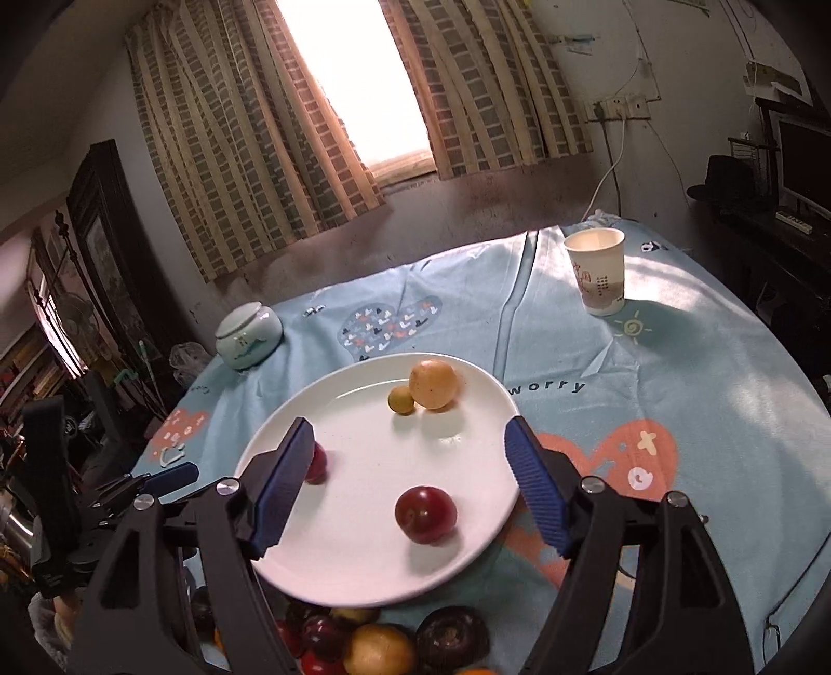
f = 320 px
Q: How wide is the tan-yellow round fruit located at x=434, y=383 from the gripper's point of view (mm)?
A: 46 mm
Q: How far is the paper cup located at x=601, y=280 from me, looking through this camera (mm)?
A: 287 mm
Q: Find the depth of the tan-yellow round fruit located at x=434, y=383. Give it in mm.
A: 288 mm
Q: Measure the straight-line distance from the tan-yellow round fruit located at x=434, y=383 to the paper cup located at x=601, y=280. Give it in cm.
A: 20.4 cm
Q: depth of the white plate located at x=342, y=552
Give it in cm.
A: 19.6 cm
